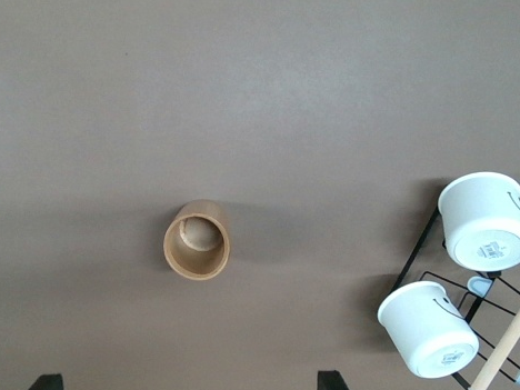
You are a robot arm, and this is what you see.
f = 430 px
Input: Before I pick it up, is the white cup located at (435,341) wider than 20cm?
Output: no
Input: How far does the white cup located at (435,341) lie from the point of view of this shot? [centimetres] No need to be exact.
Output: ~49cm
